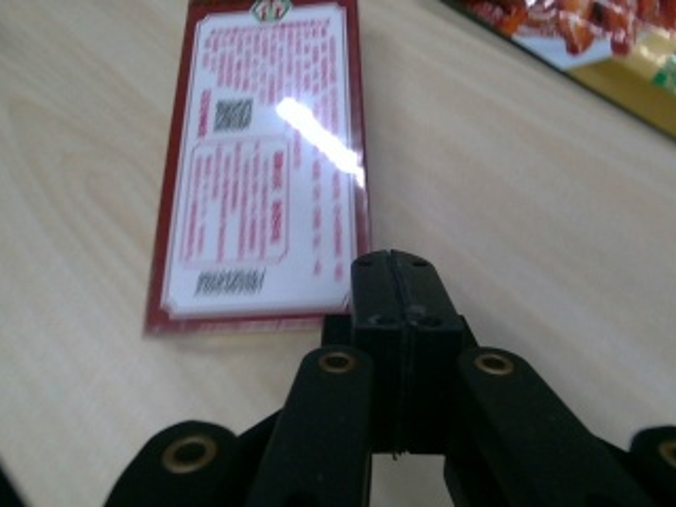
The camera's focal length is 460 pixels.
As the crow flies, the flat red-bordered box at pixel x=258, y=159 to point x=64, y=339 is 3.2 inches.
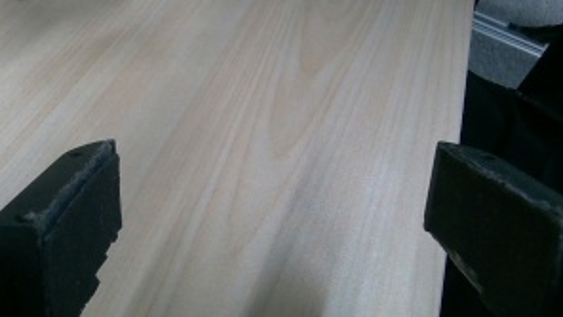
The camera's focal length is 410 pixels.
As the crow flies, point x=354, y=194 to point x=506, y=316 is 3.2 inches.
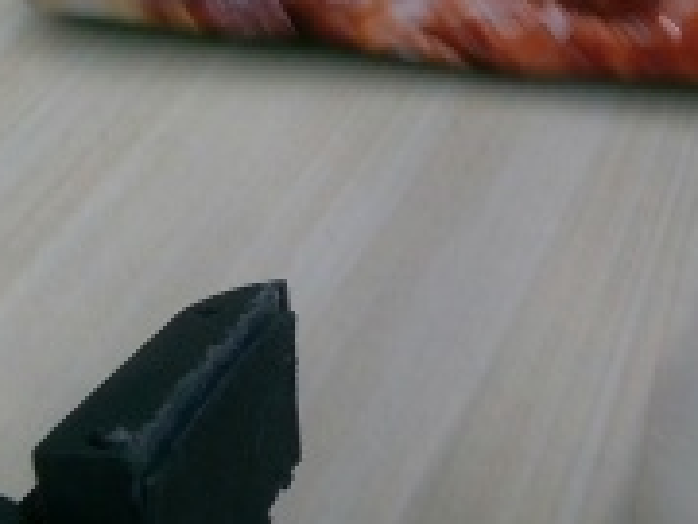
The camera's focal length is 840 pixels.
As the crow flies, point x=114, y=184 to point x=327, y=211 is 1.6 inches.
